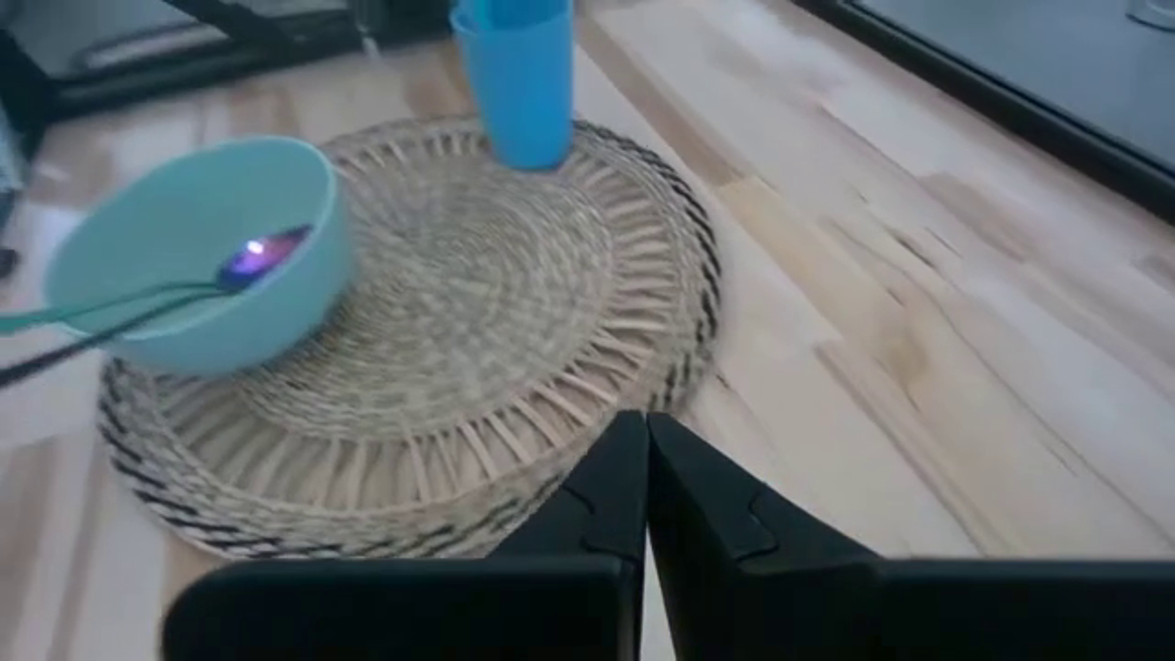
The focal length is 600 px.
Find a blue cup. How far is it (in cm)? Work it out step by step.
Location: (518, 74)
Endpoints: (470, 84), (571, 84)
Span in the image = 571 - 470 = 101 px
Actual span ≈ 6.8 cm
Depth = focal length × actual span / span in the image = 600 × 6.8 / 101 = 40.4 cm
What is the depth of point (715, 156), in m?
0.45
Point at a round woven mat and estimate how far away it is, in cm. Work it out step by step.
Location: (459, 314)
Endpoints: (170, 528), (658, 155)
Span in the image = √((658 - 170)² + (528 - 155)²) = 614 px
Actual span ≈ 37.0 cm
Depth = focal length × actual span / span in the image = 600 × 37.0 / 614 = 36.2 cm
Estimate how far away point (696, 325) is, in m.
0.33
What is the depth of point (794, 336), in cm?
33.0
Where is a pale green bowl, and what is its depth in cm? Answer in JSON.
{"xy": [184, 257], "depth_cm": 35.7}
